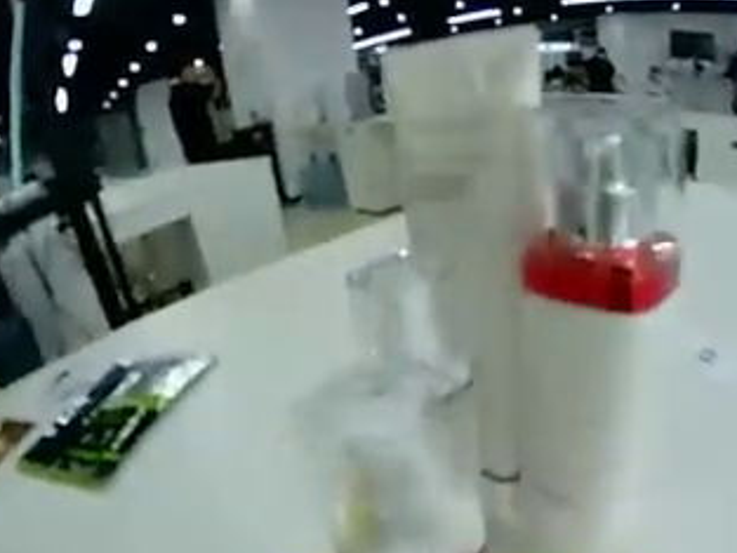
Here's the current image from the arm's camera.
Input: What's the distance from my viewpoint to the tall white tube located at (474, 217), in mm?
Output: approximately 141 mm
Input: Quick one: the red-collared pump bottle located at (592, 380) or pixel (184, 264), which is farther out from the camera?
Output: pixel (184, 264)
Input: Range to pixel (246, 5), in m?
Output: approximately 3.976 m
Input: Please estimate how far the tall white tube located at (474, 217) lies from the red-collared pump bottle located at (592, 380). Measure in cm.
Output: approximately 5.8 cm
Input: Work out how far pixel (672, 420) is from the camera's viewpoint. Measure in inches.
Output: approximately 9.0 in
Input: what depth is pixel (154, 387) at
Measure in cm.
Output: approximately 35.8 cm
